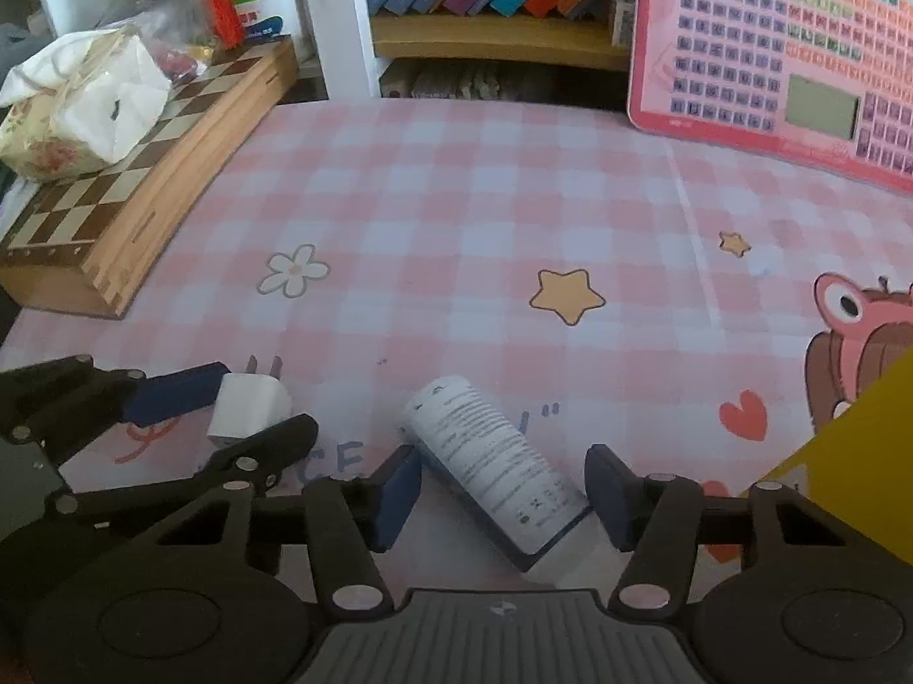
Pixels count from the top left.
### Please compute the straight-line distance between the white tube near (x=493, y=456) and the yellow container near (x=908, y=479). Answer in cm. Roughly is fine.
The distance is about 12 centimetres.

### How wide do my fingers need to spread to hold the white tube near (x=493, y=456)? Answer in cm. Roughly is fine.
Maybe 3 centimetres.

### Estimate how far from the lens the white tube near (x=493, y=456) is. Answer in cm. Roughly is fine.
15 centimetres or so.

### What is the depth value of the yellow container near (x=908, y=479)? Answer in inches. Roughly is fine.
3 inches or so.

